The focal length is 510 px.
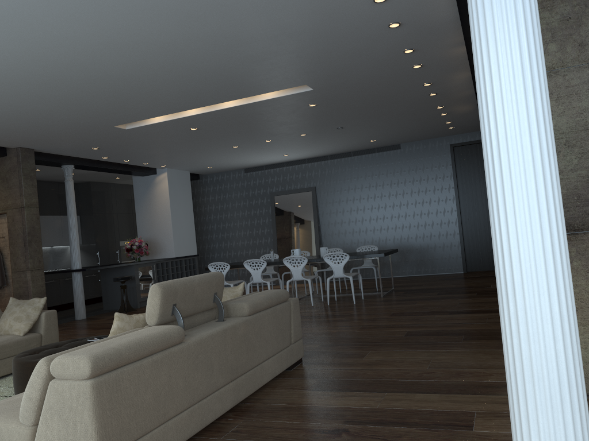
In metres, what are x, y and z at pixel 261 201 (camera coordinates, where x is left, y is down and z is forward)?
(0.83, -0.48, 12.83)

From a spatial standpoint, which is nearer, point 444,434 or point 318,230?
point 444,434

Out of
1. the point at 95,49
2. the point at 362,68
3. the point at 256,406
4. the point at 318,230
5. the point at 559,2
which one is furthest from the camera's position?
the point at 318,230

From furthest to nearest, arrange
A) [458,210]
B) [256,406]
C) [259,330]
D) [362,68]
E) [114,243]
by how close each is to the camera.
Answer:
[114,243] → [458,210] → [362,68] → [259,330] → [256,406]

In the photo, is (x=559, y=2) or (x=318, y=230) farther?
(x=318, y=230)

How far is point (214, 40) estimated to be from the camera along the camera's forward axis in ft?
15.2

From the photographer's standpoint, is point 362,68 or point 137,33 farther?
point 362,68

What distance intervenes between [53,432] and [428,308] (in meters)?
5.40

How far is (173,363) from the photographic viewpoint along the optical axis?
2860 mm

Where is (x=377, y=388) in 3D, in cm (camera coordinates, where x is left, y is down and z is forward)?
(-60, 121, 366)

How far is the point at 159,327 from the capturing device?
116 inches

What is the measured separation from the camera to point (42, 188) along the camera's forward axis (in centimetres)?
1170

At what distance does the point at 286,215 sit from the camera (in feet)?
41.0

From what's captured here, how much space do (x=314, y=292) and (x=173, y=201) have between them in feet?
13.4

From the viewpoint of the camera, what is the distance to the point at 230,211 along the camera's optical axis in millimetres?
13162

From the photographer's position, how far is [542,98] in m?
1.25

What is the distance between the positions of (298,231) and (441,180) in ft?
11.5

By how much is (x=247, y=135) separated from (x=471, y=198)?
17.1ft

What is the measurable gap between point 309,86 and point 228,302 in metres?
3.62

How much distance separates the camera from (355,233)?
11.9 meters

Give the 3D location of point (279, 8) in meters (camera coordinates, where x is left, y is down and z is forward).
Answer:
(0.12, -1.72, 4.12)

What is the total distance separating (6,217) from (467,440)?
8.13 meters

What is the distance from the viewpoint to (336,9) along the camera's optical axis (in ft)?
13.9
